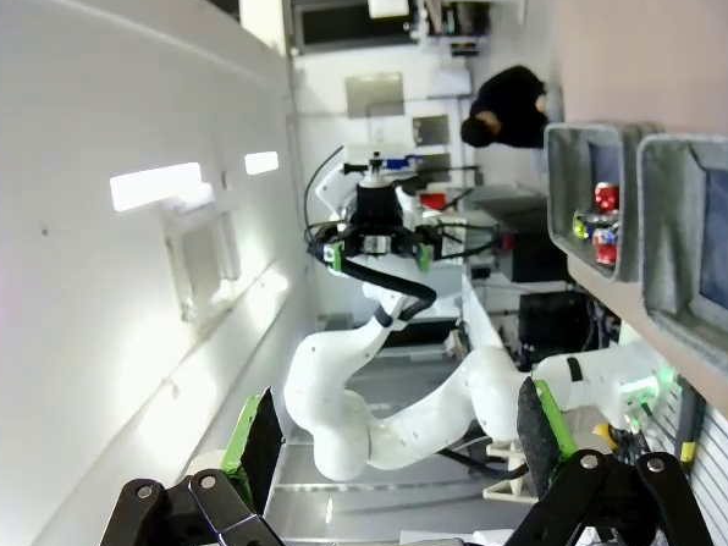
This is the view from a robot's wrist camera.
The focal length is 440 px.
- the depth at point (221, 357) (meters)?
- approx. 3.07 metres
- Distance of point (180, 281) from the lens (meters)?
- approx. 2.62 metres
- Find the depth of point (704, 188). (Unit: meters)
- approx. 0.41 metres
